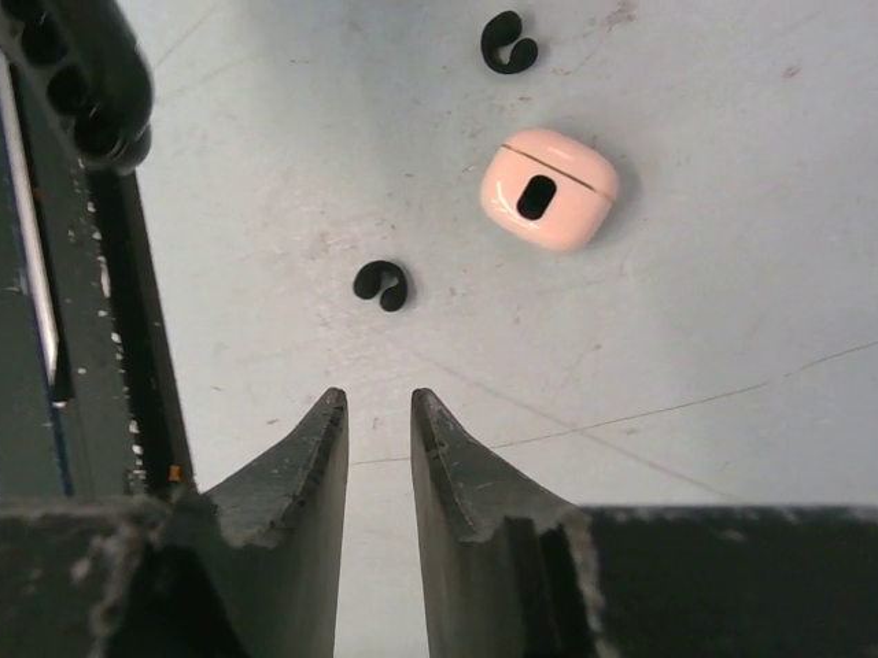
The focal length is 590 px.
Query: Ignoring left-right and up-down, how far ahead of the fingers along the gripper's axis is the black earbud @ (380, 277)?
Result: 0.120 m.
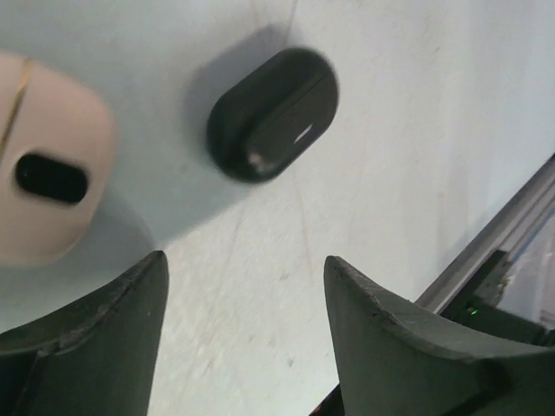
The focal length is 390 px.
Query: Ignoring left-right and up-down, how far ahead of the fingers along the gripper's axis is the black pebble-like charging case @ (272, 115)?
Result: 0.038 m.
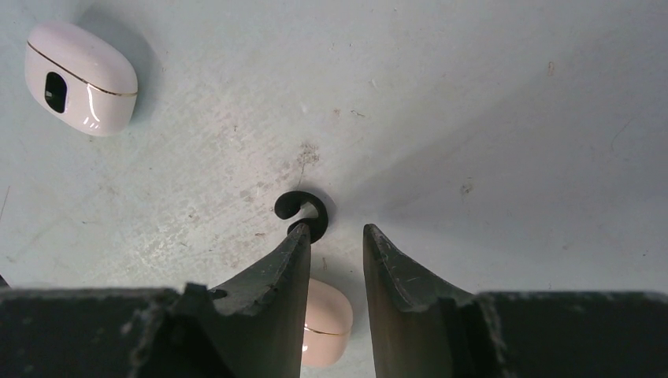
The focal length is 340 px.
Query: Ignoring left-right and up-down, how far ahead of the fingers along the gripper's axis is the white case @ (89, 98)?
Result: 0.049 m.
